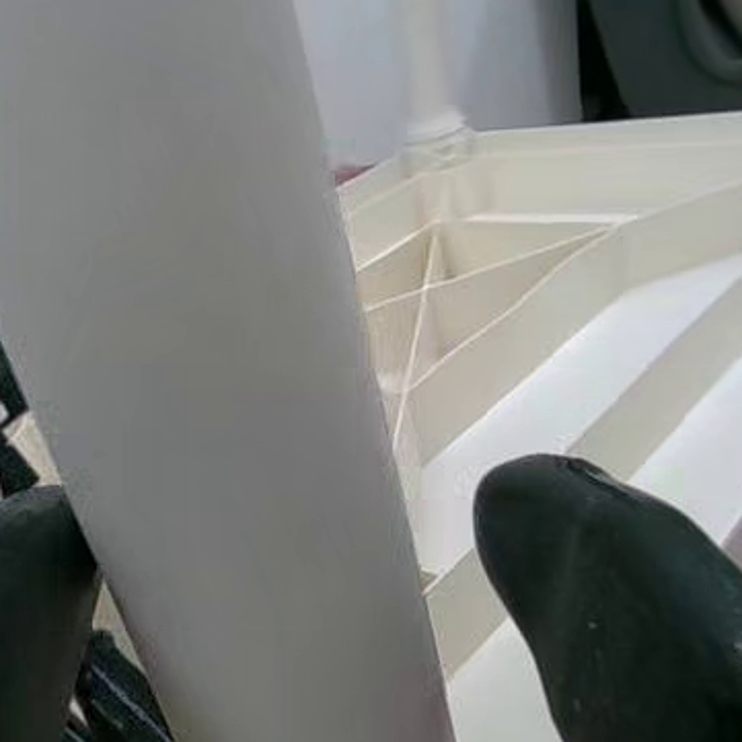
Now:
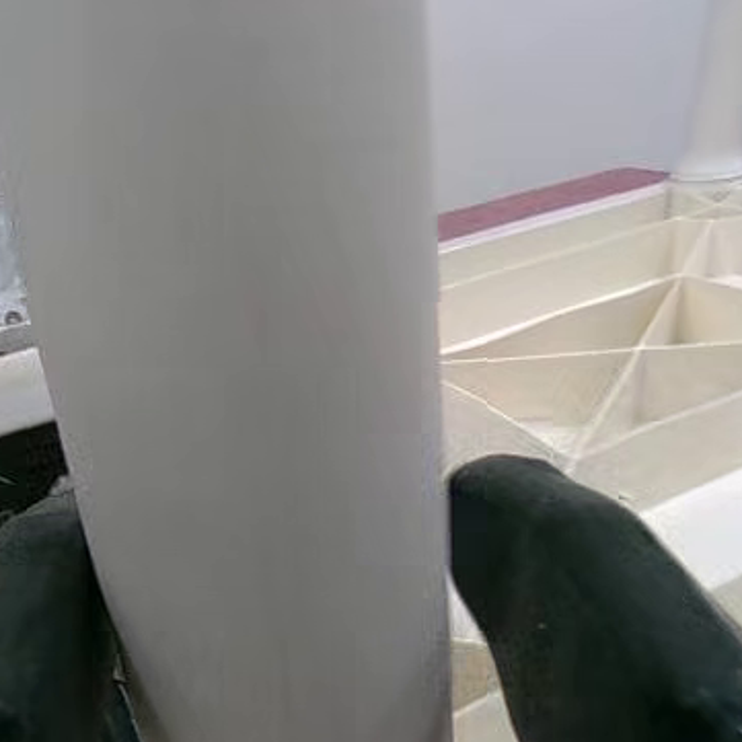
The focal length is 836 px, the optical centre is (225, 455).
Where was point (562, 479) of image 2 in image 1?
on the gripper
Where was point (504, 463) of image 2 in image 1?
on the gripper
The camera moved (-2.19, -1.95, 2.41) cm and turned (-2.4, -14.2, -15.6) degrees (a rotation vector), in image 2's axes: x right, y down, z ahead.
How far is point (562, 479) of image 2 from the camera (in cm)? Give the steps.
In image 1: it moves with the camera, so can't triangulate
Depth by eye ≈ 8.5 cm
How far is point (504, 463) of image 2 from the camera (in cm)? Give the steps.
In image 1: it moves with the camera, so can't triangulate
Depth by eye ≈ 9.2 cm
